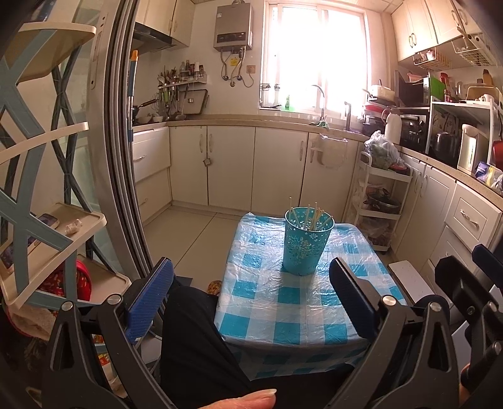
<question>will need to grip the cup, how wide is it
Measure in cm. Tell me briefly.</question>
<answer>Best guess: 10.9 centimetres.</answer>
<question>What is the distance between the camera and the table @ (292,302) in cm? Answer in a sentence.</question>
<answer>It's roughly 41.5 centimetres from the lens.</answer>
